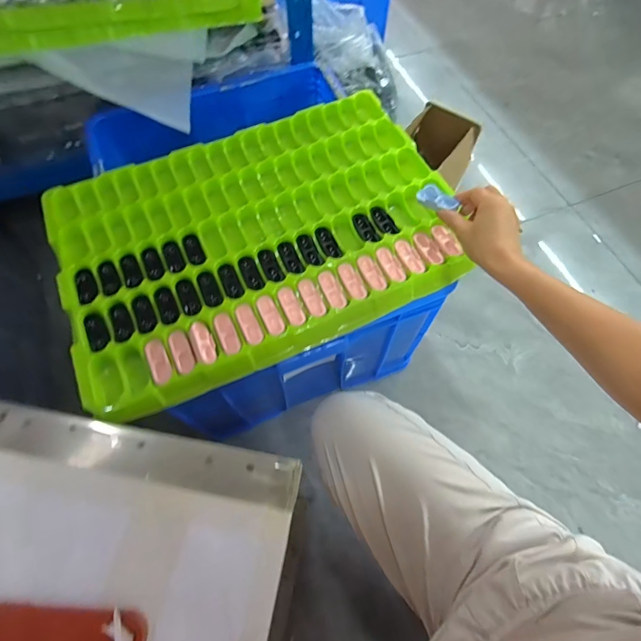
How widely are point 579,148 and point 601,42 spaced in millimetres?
858

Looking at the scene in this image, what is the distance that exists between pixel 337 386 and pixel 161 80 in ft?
2.193

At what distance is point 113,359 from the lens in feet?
1.589

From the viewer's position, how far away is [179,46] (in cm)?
66.4

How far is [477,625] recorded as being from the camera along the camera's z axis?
0.369 m

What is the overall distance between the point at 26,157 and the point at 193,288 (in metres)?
0.599

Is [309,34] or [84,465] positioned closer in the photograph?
[84,465]

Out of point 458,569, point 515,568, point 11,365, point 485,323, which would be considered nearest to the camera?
point 515,568

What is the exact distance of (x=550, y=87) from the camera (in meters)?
1.390

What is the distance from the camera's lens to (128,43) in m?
0.652

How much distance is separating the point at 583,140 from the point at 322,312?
3.899 feet

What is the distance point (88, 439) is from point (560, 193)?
130.7 centimetres

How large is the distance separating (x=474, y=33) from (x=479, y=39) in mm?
42

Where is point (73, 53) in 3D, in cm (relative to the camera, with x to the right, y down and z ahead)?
(-41.1, -44.4, 63.5)

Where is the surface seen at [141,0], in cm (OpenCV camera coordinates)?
(-29.3, -52.5, 62.6)

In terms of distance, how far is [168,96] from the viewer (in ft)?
2.311

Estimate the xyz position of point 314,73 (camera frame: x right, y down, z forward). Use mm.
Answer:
(-13, -529, 817)

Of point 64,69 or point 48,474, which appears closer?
point 48,474

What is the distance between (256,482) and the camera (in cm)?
29.9

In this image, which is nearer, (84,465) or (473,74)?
(84,465)

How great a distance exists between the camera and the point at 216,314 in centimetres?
52.2

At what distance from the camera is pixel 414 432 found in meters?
0.521

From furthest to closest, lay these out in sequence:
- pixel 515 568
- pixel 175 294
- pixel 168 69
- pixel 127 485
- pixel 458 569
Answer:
1. pixel 168 69
2. pixel 175 294
3. pixel 458 569
4. pixel 515 568
5. pixel 127 485
